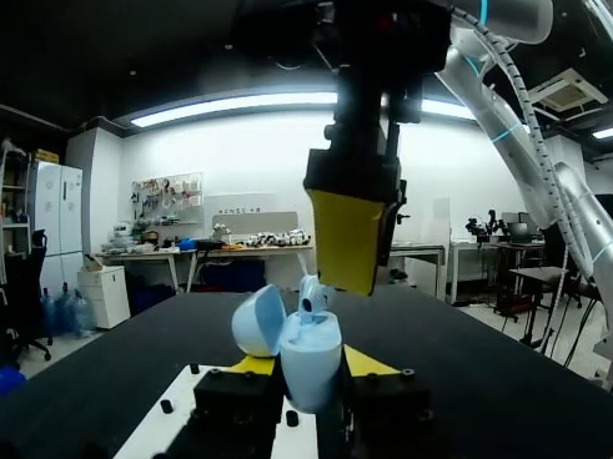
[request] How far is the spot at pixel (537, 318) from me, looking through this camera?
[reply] Depth: 172.9 cm.
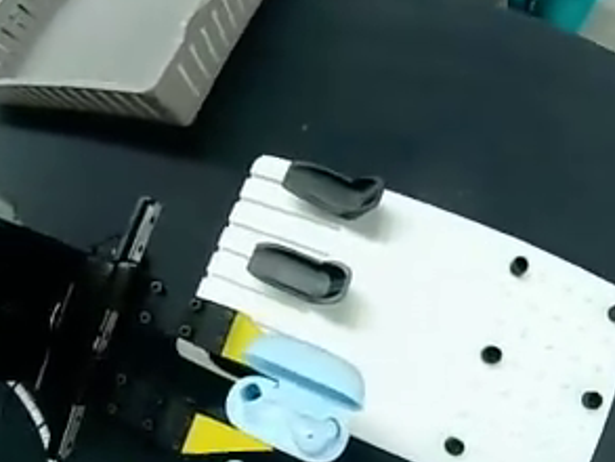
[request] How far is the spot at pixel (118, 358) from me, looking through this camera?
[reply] Depth: 18.1 cm.
